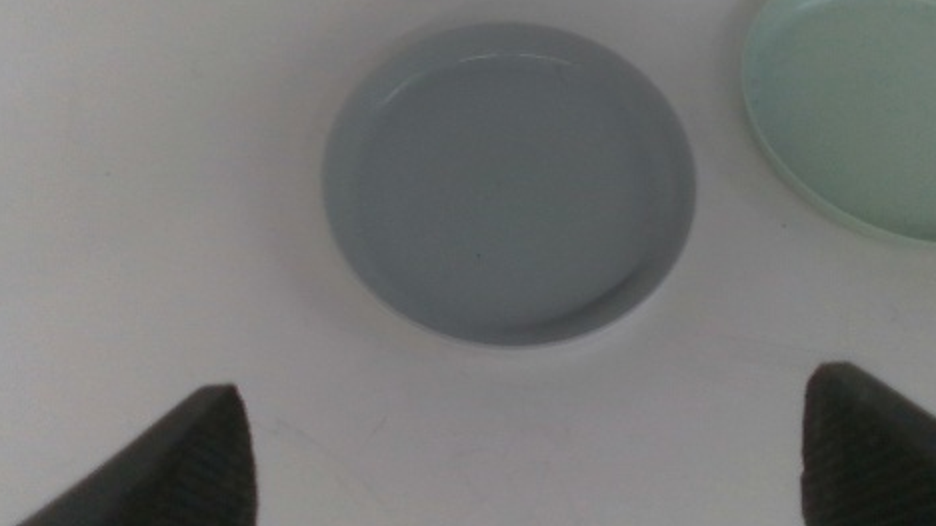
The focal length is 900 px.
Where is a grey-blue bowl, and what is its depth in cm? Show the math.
Position in the image: (509, 183)
Endpoints: (323, 184), (695, 184)
Size in the image = 695 − 323 = 372 px
Actual size ≈ 19.4 cm
Depth = focal length × actual size / size in the image = 900 × 19.4 / 372 = 46.9 cm
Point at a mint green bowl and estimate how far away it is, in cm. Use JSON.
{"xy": [915, 91], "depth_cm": 53.2}
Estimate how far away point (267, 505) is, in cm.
39.8
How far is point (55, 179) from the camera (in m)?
0.477
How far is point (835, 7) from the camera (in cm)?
57.4
